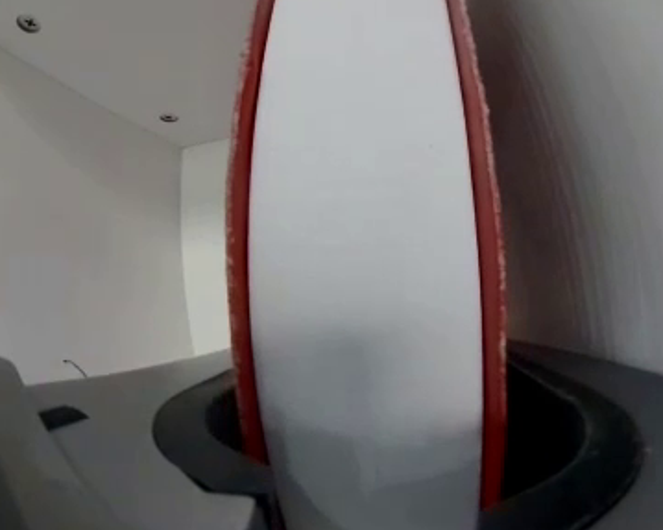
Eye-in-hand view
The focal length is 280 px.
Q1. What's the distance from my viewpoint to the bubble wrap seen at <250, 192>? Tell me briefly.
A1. I can't see the bubble wrap here.

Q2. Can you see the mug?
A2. no

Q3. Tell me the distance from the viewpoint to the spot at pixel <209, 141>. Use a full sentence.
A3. The photo places the spot at pixel <209, 141> at a depth of 25.6 centimetres.

